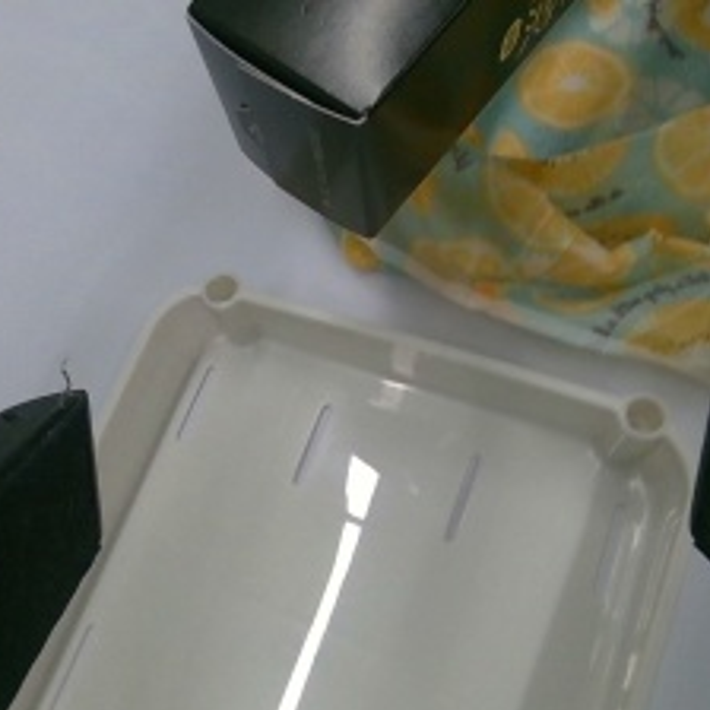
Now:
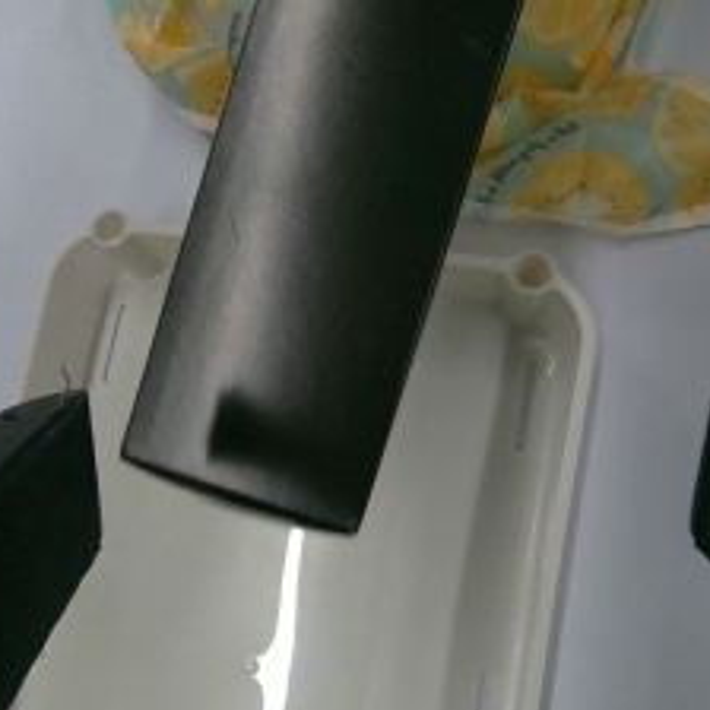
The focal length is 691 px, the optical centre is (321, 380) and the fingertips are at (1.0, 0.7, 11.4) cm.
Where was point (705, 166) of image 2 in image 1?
out of view
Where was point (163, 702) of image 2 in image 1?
out of view
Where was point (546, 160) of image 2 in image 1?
[673, 304]
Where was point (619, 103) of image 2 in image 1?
out of view
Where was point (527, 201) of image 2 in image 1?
[646, 341]
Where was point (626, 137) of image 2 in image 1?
out of view
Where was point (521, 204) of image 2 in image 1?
[639, 343]
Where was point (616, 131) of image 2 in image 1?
out of view
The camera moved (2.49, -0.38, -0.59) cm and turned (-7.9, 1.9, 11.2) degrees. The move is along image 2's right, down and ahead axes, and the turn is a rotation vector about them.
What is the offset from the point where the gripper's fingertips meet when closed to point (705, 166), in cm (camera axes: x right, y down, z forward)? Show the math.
Same point in image 1: out of view, so can't triangulate
Depth by eye ≈ 22.0 cm
Right of the camera ≈ 12.4 cm
Down from the camera ≈ -6.9 cm
From the fingertips = (right, down, depth) − fingertips = (12.4, -6.9, 22.0) − (1.0, 0.7, 11.4) = (11.4, -7.6, 10.6) cm
Between the fingers? no
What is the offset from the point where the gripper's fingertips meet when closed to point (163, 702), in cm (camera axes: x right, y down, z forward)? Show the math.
Same point in image 1: out of view, so can't triangulate
Depth by eye ≈ 26.8 cm
Right of the camera = (x − centre x) × depth / focal length = (163 − 321) × 26.8 / 691 = -6.1 cm
Down from the camera = (y − centre y) × depth / focal length = (702 − 380) × 26.8 / 691 = 12.5 cm
From the fingertips = (right, down, depth) − fingertips = (-6.1, 12.5, 26.8) − (1.0, 0.7, 11.4) = (-7.1, 11.8, 15.4) cm
Between the fingers? no
